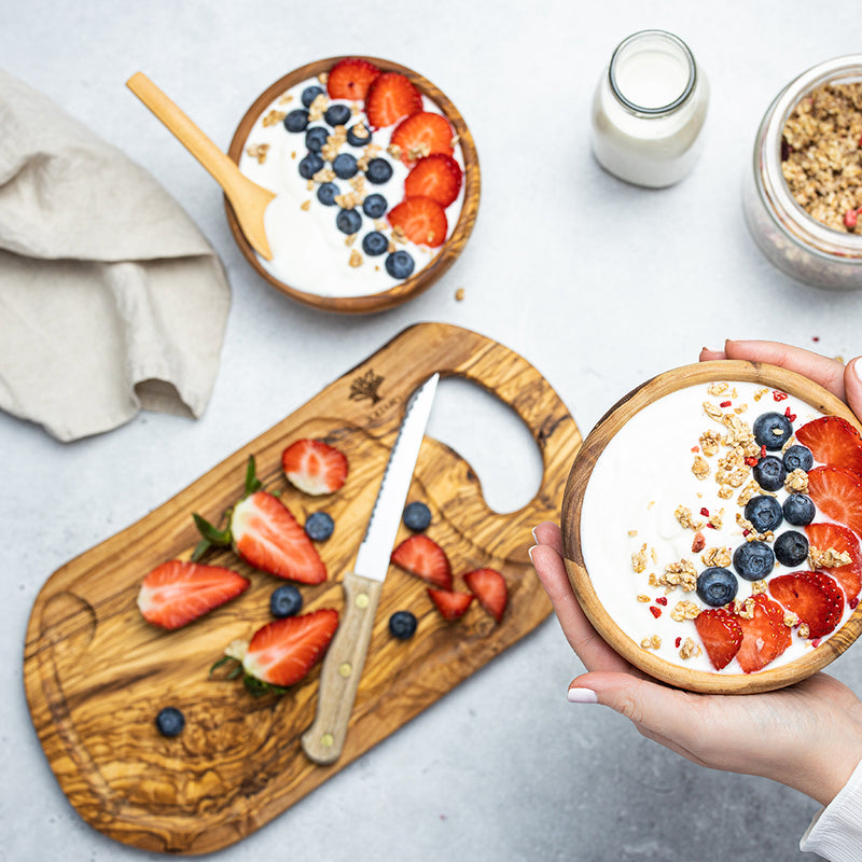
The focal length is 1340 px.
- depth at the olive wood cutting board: 70.8 cm
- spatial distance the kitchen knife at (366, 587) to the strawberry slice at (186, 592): 9.5 cm
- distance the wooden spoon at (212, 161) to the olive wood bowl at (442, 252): 12.8 cm
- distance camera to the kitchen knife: 69.9 cm
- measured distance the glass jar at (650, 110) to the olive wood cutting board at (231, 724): 38.3 cm
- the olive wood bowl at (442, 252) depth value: 70.2 cm
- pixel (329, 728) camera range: 69.6 cm
